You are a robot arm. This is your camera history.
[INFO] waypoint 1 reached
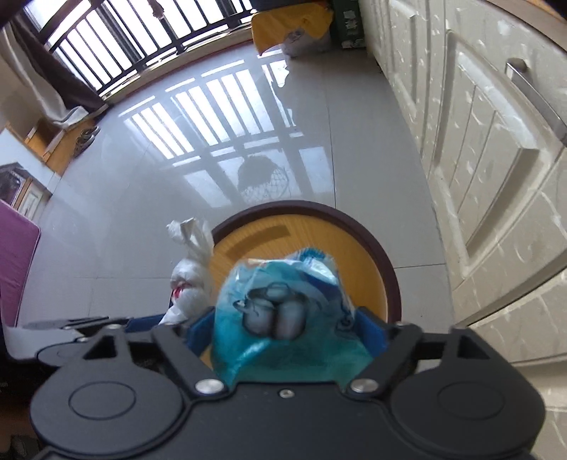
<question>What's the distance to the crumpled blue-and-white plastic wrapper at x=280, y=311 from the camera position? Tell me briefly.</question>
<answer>It's roughly 114 millimeters from the lens.</answer>
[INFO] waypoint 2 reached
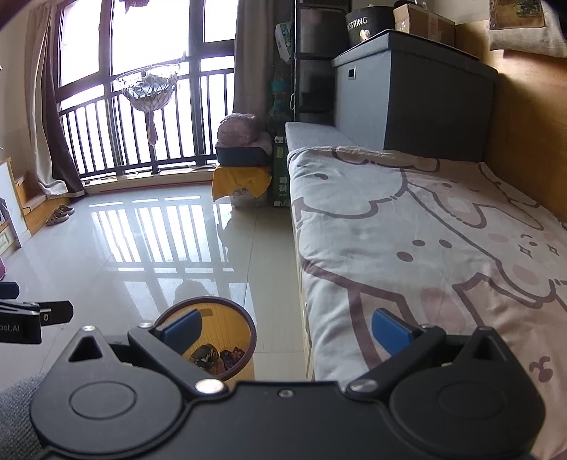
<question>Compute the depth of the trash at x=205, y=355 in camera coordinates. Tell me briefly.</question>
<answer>Looks like 626 millimeters.</answer>
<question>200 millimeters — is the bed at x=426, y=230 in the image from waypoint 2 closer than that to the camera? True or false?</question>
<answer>false</answer>
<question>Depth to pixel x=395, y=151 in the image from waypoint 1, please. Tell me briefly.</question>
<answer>About 598 millimeters.</answer>
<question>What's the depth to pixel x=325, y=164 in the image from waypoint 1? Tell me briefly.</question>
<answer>Close to 640 millimeters.</answer>
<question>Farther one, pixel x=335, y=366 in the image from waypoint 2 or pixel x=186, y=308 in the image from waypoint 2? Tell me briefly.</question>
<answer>Pixel x=186, y=308 in the image from waypoint 2.</answer>
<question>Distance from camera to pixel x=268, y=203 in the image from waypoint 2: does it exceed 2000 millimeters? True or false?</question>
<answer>false</answer>
